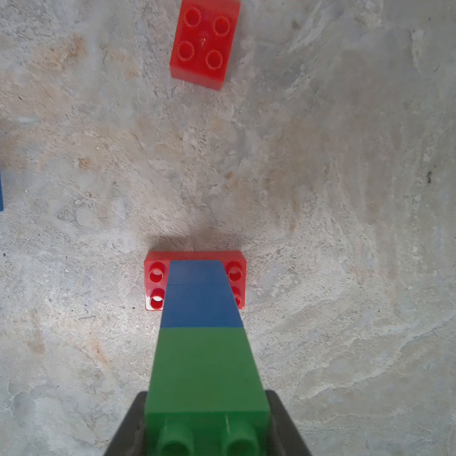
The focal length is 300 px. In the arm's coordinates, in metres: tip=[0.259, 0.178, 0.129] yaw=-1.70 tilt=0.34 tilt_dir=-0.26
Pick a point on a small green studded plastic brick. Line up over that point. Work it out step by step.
Small green studded plastic brick: pixel (207, 376)
Where the gripper would land: (209, 400)
Error right in the image ≈ -0.001 m
Error up in the image ≈ 0.013 m
Image right, in the arm's axes = (cos(yaw), sin(yaw)) = (cos(-1.70), sin(-1.70)) = (-0.129, -0.992)
Image up, in the arm's axes = (-sin(yaw), cos(yaw)) = (0.992, -0.129)
Move = error right · image right + error up · image up = -0.001 · (-0.129, -0.992) + 0.013 · (0.992, -0.129) = (0.013, -0.001) m
Goal = tip + move = (0.259, 0.178) + (0.013, -0.001) = (0.272, 0.177) m
Length of the move = √(0.013² + (-0.001)²) = 0.013 m
Lined up before moving (within 0.02 m)? 0.013 < 0.02, so yes
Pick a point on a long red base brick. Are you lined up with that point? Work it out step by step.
Long red base brick: pixel (156, 281)
Where the gripper would land: (209, 400)
Error right in the image ≈ -0.029 m
Error up in the image ≈ 0.006 m
Image right, in the arm's axes = (cos(yaw), sin(yaw)) = (cos(-1.70), sin(-1.70)) = (-0.129, -0.992)
Image up, in the arm's axes = (-sin(yaw), cos(yaw)) = (0.992, -0.129)
Move = error right · image right + error up · image up = -0.029 · (-0.129, -0.992) + 0.006 · (0.992, -0.129) = (0.010, 0.028) m
Goal = tip + move = (0.259, 0.178) + (0.010, 0.028) = (0.269, 0.206) m
Length of the move = √(0.010² + 0.028²) = 0.030 m
Lined up (within 0.02 m)? 0.030 ≥ 0.02, so no
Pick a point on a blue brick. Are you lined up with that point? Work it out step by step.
Blue brick: pixel (199, 300)
Where the gripper would land: (209, 400)
Error right in the image ≈ -0.002 m
Error up in the image ≈ 0.016 m
Image right, in the arm's axes = (cos(yaw), sin(yaw)) = (cos(-1.70), sin(-1.70)) = (-0.129, -0.992)
Image up, in the arm's axes = (-sin(yaw), cos(yaw)) = (0.992, -0.129)
Move = error right · image right + error up · image up = -0.002 · (-0.129, -0.992) + 0.016 · (0.992, -0.129) = (0.016, 0.000) m
Goal = tip + move = (0.259, 0.178) + (0.016, 0.000) = (0.275, 0.178) m
Length of the move = √(0.016² + 0.000²) = 0.016 m
Lined up (within 0.02 m)? 0.016 < 0.02, so yes
